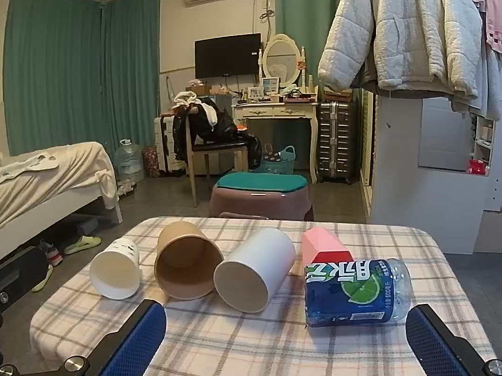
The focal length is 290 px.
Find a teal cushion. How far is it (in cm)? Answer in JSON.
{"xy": [244, 181], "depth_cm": 98.4}
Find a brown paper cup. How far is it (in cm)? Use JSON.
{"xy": [187, 259], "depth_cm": 39.5}
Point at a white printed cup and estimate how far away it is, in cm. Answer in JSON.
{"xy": [114, 268], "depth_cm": 32.5}
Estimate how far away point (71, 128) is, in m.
2.640
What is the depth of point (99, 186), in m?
1.559
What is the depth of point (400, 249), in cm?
44.9
